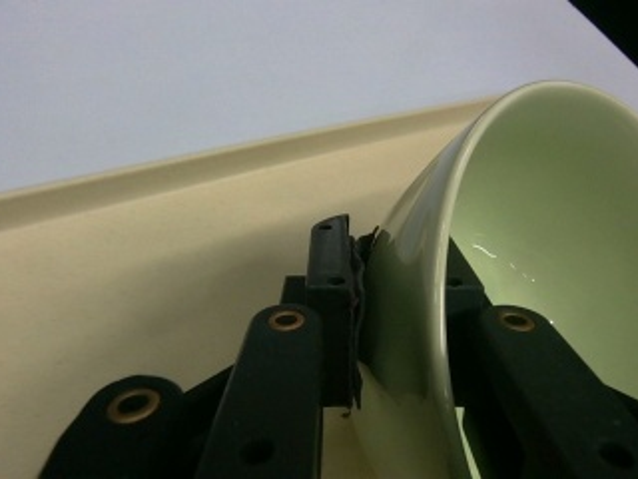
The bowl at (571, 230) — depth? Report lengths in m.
0.172 m.
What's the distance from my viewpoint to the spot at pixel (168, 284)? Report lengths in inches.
6.0 in.
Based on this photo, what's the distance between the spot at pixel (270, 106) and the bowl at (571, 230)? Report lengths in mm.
150 mm.
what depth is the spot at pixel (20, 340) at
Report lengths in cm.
13.0 cm.
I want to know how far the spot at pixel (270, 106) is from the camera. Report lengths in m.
0.219 m.
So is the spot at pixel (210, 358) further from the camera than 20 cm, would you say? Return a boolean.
False
